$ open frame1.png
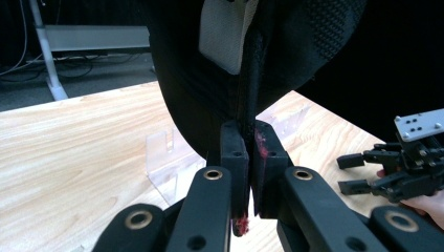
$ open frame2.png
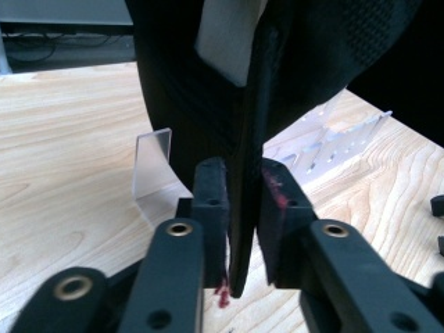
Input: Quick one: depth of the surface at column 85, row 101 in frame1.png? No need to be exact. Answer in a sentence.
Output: The surface at column 85, row 101 in frame1.png sits about 0.41 m away.
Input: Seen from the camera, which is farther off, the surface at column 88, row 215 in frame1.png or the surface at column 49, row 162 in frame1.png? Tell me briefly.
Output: The surface at column 49, row 162 in frame1.png.
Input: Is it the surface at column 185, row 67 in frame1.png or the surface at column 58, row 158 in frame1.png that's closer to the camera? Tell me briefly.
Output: The surface at column 185, row 67 in frame1.png.
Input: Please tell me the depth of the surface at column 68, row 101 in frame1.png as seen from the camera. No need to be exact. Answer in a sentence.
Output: It's roughly 0.40 m from the lens.
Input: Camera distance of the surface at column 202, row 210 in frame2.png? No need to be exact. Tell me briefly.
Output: About 0.08 m from the camera.
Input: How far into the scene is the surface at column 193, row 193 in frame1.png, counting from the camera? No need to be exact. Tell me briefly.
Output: Around 0.06 m.
